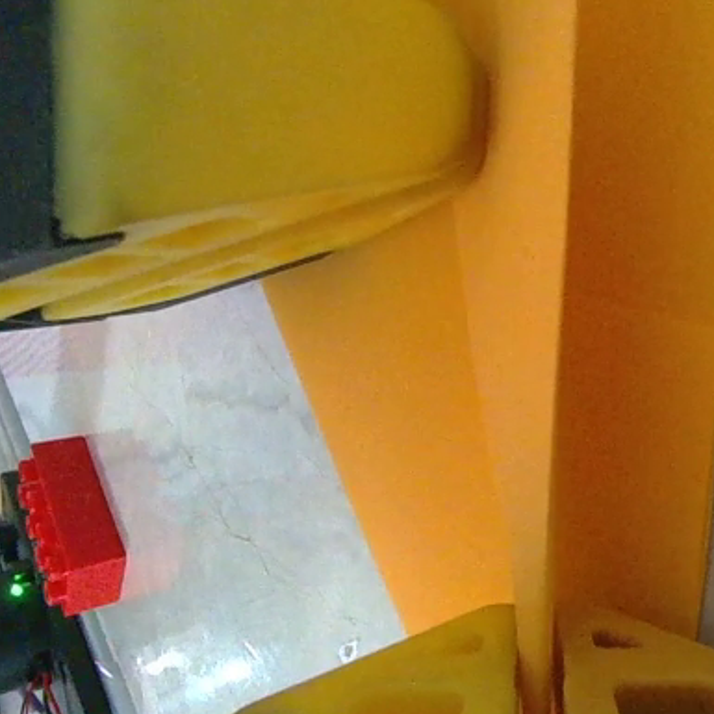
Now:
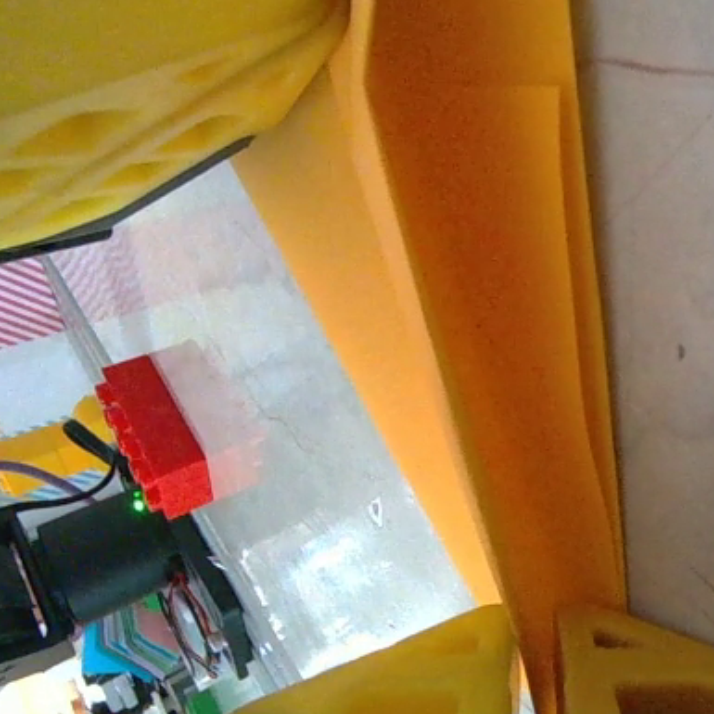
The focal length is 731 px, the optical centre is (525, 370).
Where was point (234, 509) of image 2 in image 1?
[146, 616]
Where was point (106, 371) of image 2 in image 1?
[35, 446]
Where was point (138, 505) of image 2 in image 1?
[16, 590]
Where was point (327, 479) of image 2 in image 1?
[292, 610]
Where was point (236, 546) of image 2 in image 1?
[133, 654]
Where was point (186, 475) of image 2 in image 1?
[99, 571]
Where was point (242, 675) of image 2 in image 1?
out of view
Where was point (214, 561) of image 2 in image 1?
[91, 664]
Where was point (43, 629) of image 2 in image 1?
out of view
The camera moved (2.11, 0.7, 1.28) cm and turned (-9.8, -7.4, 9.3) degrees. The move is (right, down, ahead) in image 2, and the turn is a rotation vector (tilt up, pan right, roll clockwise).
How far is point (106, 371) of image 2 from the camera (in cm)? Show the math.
In image 1: (35, 446)
Lens distortion: small
With the camera's turn undone = (35, 446) rotated by (9.8, 7.4, -9.3) degrees = (173, 385)
Disparity in x = 173 - 106 = 67 px
Pixels from centre = 173 - 525 = -352 px
Depth = (focal length × move right - pixels from centre × move ahead) / disparity = (731 × 2.11 - (-352) × 1.28) / 67 = (1542.41 - (-450.56)) / 67 = 1992.97 / 67 = 29.7 cm
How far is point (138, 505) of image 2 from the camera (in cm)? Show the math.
In image 1: (16, 590)
Lens distortion: too large to triangulate
Depth ≈ 40.9 cm
